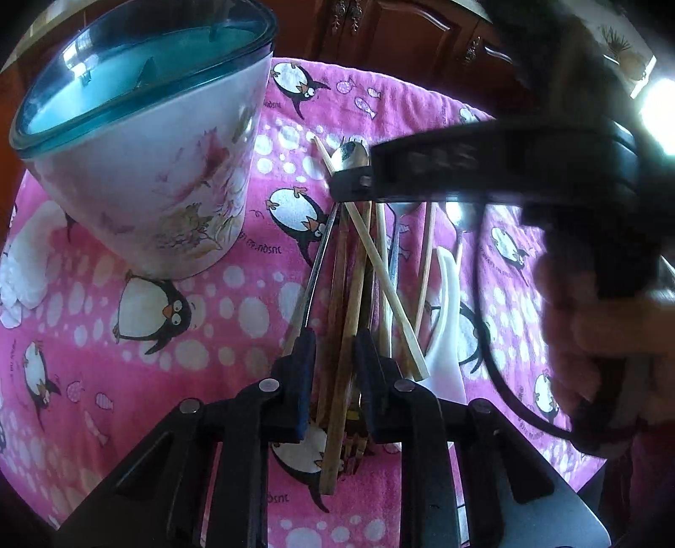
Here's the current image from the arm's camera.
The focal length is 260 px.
Q1. What is the distance between the camera and the white scoop near <446, 320>, in centimetres?
A1. The camera is separated from the white scoop near <446, 320> by 15.6 cm.

Q2. How far apart are the flowered holder near <156, 184> and the point at <481, 225> in real space, point to point, in centimetres?
A2. The distance of the flowered holder near <156, 184> from the point at <481, 225> is about 23.9 cm.

Q3. Who's farther from the camera here, the pink penguin cloth near <176, 371> or the chopsticks near <381, 269>?
A3. Of the pink penguin cloth near <176, 371> and the chopsticks near <381, 269>, the more remote from the camera is the chopsticks.

Q4. Please determine how far apart the pink penguin cloth near <176, 371> and the chopsticks near <381, 269> are. Use centimetres.
A4. The real-world distance between the pink penguin cloth near <176, 371> and the chopsticks near <381, 269> is approximately 12.6 cm.

Q5. nearer the camera? the flowered holder near <156, 184> or the point at <481, 225>
A5. Depth-wise, of the flowered holder near <156, 184> and the point at <481, 225>, the nearer is the flowered holder near <156, 184>.

Q6. camera to the white floral holder near <143, 168> distance pls
Use centimetres.
A6. The camera's distance to the white floral holder near <143, 168> comes out to 5.6 cm.

